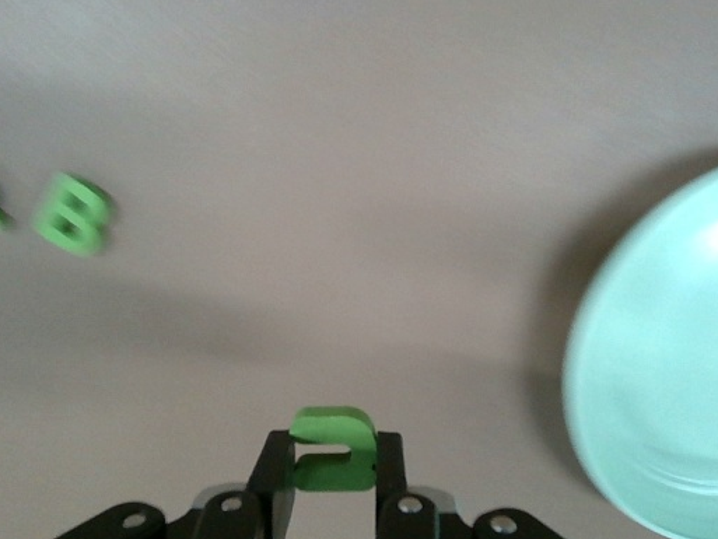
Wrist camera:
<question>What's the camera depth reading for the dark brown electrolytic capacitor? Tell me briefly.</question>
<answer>I don't see any dark brown electrolytic capacitor in this image.</answer>
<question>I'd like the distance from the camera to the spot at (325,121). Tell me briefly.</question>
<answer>Roughly 236 mm.</answer>
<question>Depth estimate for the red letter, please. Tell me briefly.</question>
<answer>There isn't a red letter in this view.</answer>
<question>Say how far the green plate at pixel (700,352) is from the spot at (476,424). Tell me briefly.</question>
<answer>114 mm or so.</answer>
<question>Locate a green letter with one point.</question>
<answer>(361,447)</answer>
